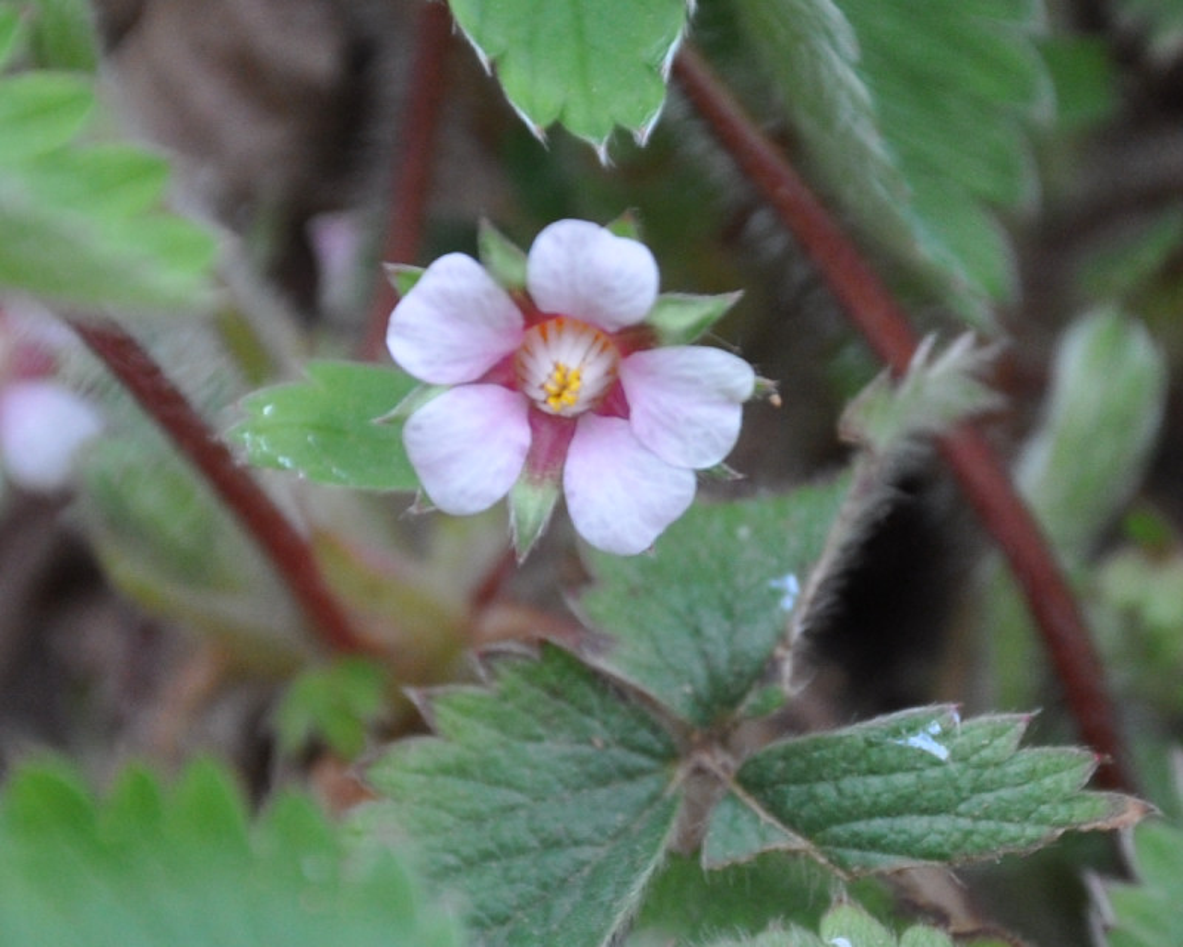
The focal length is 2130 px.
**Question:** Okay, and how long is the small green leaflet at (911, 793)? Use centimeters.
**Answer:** 1.7 cm.

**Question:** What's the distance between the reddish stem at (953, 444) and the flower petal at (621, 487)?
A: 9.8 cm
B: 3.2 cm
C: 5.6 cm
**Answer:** B: 3.2 cm

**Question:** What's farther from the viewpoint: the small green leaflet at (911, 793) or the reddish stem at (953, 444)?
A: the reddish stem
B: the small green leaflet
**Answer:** A: the reddish stem

